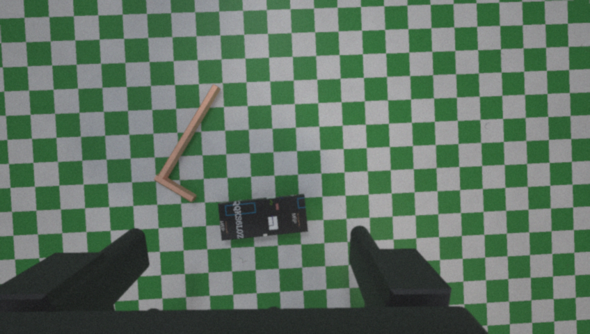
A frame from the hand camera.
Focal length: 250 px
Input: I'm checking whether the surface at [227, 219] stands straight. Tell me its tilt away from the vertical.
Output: 90°
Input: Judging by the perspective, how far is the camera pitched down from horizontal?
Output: 88°
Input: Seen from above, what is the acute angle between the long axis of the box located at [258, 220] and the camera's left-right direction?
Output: 6°
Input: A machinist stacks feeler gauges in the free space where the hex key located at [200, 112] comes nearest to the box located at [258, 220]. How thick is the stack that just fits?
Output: 17 mm
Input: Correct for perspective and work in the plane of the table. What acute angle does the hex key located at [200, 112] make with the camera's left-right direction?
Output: 59°
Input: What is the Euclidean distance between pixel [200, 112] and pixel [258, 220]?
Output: 86 mm
